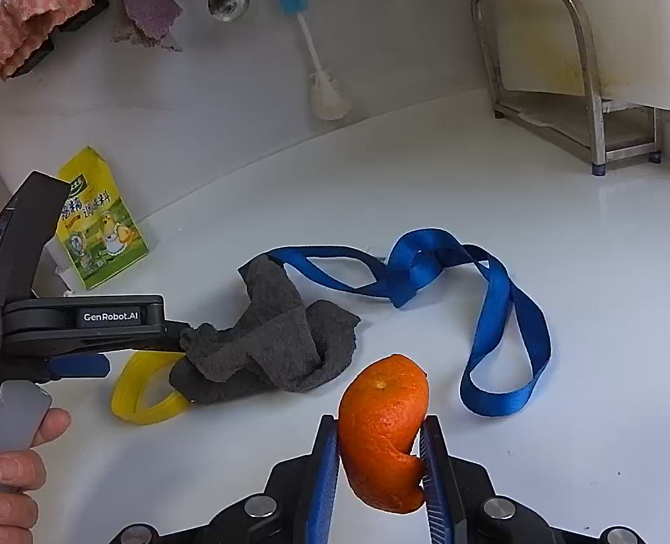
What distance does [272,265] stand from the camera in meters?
0.256

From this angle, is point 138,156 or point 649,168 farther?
point 138,156

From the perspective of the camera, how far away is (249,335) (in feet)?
0.673

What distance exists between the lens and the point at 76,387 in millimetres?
318

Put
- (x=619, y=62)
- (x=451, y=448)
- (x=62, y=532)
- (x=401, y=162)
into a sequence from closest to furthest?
(x=451, y=448)
(x=62, y=532)
(x=619, y=62)
(x=401, y=162)

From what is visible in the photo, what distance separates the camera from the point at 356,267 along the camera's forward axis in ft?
0.955

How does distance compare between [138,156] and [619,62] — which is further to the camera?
[138,156]

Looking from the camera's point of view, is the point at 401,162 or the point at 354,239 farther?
the point at 401,162

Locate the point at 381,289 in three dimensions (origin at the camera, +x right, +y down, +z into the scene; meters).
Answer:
(0.027, 0.010, 0.238)

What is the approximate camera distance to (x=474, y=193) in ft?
1.052

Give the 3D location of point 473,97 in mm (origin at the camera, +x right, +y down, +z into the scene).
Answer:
(166, -226, 459)

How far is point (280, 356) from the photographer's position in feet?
0.638

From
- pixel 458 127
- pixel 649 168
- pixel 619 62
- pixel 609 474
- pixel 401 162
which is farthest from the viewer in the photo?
pixel 458 127

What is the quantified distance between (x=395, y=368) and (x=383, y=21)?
0.439m

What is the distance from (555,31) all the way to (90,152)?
0.539 metres

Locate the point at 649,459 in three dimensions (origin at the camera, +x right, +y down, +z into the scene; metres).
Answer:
(0.123, 0.069, 0.111)

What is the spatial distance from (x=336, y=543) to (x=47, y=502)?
24.3cm

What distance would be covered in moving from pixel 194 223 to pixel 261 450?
0.388m

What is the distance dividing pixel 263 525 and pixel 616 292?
21.0cm

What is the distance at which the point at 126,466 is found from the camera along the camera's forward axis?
0.703 ft

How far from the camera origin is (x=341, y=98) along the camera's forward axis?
1.486 feet

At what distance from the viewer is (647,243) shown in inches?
8.01

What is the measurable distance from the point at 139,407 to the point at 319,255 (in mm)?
176
